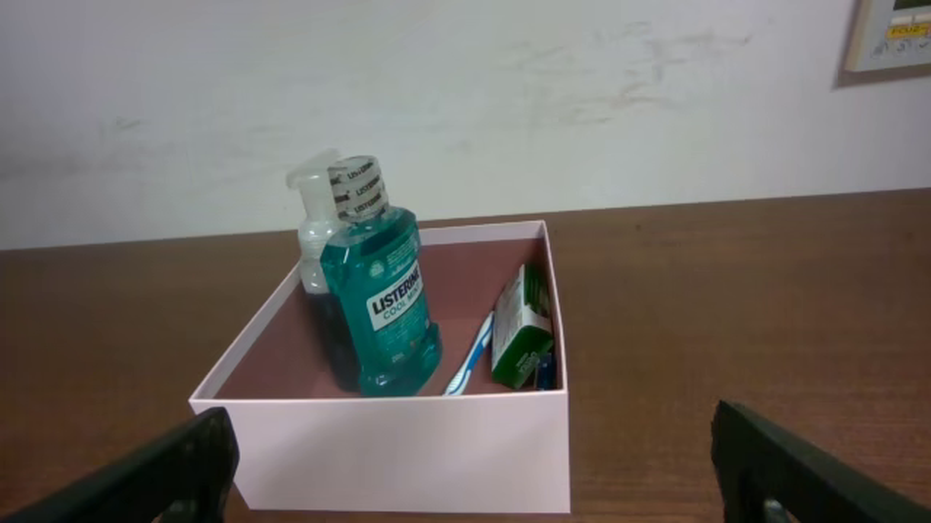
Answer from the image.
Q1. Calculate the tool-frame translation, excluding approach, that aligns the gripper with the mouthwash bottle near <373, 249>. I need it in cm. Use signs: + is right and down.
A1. -5.5, 4.2

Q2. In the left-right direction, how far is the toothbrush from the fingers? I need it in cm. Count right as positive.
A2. 1.7

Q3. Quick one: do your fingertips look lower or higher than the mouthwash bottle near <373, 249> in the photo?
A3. lower

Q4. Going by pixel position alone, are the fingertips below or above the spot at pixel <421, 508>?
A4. above

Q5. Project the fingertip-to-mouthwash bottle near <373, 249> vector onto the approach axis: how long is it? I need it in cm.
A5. 19.3

